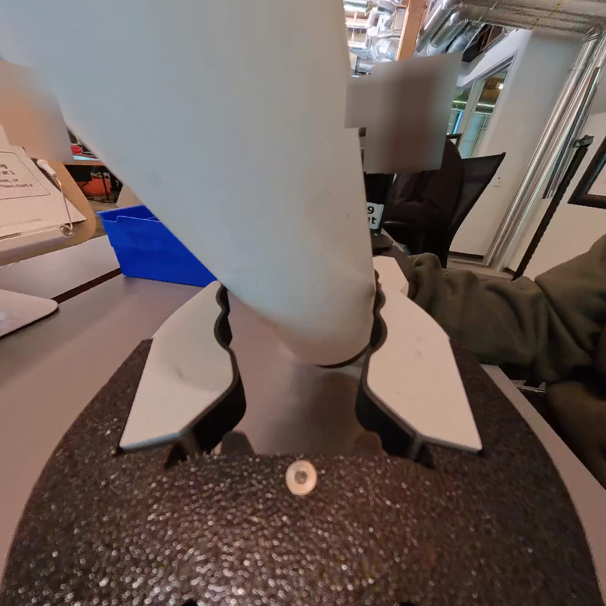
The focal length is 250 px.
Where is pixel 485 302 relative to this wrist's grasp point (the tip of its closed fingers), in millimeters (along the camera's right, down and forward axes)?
(245, 10, 198)

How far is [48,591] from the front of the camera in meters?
0.039

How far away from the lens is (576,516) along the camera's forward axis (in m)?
0.047

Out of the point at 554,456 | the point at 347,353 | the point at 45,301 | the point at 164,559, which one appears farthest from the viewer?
the point at 45,301

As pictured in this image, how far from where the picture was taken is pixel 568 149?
0.741m

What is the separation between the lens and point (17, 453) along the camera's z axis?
0.573 ft

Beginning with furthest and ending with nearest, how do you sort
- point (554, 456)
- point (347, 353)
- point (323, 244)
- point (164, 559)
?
point (554, 456)
point (347, 353)
point (323, 244)
point (164, 559)

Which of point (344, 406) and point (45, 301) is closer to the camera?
point (344, 406)

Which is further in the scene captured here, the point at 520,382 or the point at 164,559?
the point at 520,382

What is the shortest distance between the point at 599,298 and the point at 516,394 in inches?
5.80

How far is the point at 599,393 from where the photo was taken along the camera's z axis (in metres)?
0.274

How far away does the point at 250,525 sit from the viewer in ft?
0.141

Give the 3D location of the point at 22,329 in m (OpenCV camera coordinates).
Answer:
(-0.314, 0.030, 0.285)

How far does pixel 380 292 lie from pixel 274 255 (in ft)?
0.174

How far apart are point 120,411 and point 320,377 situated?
226 millimetres

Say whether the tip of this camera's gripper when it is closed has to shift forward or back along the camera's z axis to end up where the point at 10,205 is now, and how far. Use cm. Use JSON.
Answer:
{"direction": "forward", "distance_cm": 10.5}

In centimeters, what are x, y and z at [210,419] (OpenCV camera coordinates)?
(-2.4, 3.0, 6.5)

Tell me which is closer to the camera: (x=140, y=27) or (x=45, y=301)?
(x=140, y=27)

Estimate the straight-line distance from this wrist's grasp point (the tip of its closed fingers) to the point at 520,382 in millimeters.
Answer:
383

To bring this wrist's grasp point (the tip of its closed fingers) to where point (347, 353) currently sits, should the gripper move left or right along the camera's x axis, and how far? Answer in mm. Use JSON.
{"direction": "right", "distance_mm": 26}

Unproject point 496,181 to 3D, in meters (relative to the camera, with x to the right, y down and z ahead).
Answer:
(2.572, -1.607, 3.376)

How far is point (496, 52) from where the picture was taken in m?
3.352

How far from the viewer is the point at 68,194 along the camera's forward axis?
1.020 ft

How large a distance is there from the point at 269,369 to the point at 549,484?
0.794ft

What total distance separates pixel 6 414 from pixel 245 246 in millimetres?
261

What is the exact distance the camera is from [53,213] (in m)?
0.280
